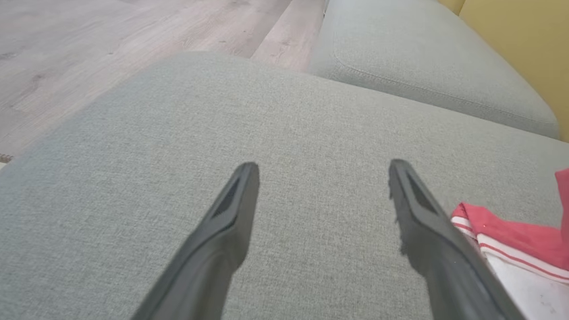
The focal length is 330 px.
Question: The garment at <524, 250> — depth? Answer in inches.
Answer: 9.7 inches

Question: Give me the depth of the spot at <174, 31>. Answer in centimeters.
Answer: 145.9 centimeters

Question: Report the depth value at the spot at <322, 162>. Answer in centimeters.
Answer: 32.1 centimeters

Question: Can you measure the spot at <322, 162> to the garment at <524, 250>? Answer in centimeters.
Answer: 18.6 centimeters

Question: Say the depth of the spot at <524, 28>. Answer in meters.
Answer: 0.935 meters

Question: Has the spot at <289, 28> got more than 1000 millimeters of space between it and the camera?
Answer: Yes

